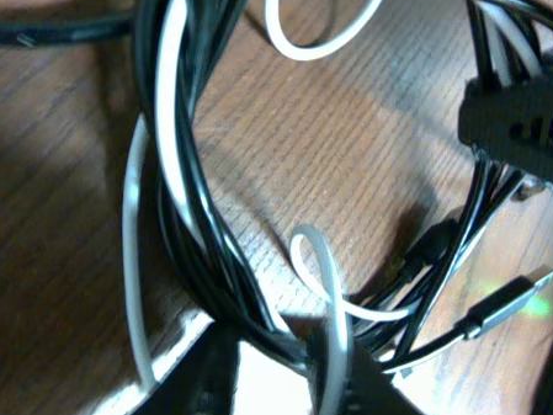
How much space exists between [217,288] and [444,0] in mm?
146

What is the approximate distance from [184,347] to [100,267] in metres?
0.031

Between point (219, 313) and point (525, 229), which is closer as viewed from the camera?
point (219, 313)

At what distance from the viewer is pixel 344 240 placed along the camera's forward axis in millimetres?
137

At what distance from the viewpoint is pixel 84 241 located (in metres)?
0.084

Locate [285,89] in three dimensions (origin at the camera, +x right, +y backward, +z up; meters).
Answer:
(0.002, -0.112, 0.033)

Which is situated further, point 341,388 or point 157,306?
point 157,306

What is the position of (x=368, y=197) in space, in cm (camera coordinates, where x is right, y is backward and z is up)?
(3.3, -14.3, 0.4)

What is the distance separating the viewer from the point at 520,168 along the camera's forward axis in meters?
0.123

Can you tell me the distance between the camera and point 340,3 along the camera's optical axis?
12.2cm

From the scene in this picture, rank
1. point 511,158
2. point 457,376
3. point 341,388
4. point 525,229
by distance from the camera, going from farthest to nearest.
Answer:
point 525,229
point 457,376
point 511,158
point 341,388

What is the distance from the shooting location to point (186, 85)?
3.05 inches

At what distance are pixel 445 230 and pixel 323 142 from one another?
0.228ft

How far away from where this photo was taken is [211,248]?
86 mm

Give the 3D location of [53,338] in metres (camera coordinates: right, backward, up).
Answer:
(-0.046, -0.082, -0.027)

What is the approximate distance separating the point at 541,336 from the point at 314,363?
0.285m

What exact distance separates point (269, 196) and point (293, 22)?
4.9 centimetres

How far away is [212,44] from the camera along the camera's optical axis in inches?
3.20

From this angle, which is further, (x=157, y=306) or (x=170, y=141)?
(x=157, y=306)

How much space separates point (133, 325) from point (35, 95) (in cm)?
5.2

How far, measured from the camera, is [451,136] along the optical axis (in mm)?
175

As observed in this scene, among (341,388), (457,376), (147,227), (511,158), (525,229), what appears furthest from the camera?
(525,229)

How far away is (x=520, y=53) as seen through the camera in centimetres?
11.0
